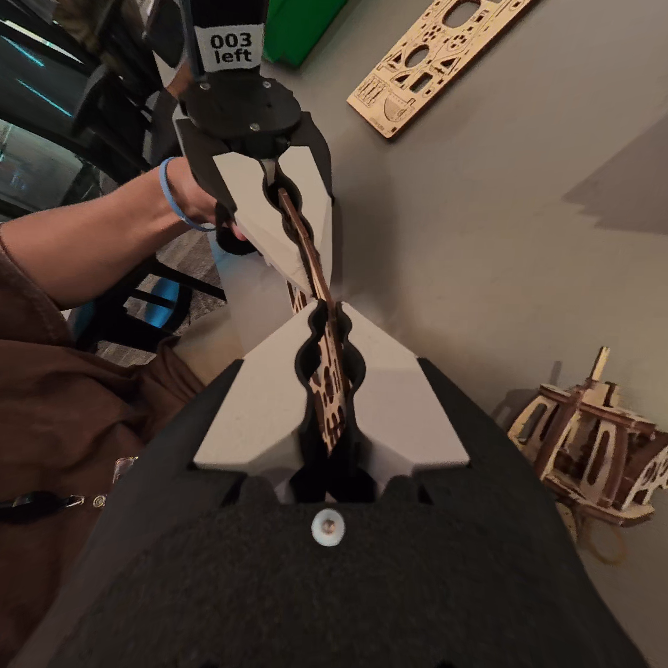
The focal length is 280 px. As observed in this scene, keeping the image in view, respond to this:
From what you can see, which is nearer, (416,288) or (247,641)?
(247,641)

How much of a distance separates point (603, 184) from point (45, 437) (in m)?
0.464

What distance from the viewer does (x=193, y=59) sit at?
6.94 inches

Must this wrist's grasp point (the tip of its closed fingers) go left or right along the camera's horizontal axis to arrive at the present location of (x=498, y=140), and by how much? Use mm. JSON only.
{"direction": "right", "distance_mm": 110}

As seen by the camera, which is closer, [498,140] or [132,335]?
[498,140]

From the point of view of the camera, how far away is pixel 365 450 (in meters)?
0.069

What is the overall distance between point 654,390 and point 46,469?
0.432m

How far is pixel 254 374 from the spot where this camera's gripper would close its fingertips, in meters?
0.074

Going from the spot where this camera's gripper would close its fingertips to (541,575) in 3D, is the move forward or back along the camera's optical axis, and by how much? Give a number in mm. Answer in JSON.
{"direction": "back", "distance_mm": 108}

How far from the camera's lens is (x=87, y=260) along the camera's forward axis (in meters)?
0.291

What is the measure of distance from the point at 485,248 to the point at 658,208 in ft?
0.240

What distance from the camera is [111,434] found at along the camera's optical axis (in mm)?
298

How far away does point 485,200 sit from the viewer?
0.181 m

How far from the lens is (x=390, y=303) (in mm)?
201

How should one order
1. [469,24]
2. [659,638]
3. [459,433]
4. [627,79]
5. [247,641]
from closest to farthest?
[247,641]
[459,433]
[659,638]
[627,79]
[469,24]

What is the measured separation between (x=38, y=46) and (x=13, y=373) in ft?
4.846

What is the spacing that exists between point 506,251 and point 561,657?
0.175 meters

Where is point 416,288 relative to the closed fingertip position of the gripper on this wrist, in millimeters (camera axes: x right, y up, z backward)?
(57, 16, -40)

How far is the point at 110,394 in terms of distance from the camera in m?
0.318

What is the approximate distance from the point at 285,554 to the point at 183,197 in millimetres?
285

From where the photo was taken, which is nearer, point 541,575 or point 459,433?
point 541,575

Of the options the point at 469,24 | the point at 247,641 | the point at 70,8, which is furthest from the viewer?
the point at 70,8

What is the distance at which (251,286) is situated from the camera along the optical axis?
0.292m

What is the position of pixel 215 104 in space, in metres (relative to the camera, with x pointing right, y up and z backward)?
(-0.075, 0.146, -0.178)

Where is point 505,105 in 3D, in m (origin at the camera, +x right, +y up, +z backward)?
(0.116, 0.154, -0.189)

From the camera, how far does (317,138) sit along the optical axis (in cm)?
19.2

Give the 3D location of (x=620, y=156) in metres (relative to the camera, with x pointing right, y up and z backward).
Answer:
(0.151, 0.094, -0.147)
